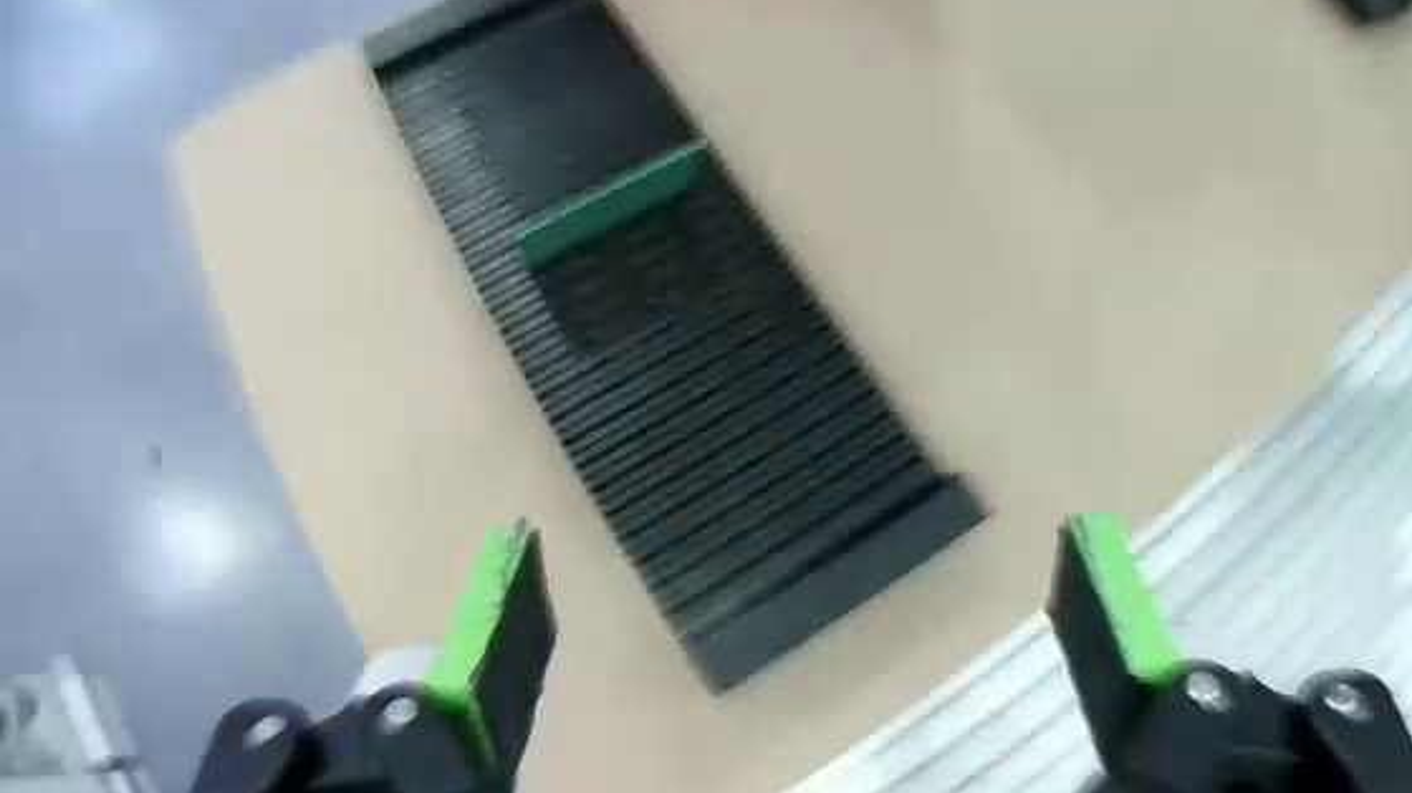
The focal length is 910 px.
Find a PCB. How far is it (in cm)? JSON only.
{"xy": [617, 200], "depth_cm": 52.8}
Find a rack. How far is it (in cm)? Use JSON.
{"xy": [733, 448], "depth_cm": 50.5}
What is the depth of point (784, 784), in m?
0.454
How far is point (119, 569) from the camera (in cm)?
125.1
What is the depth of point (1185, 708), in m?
0.092
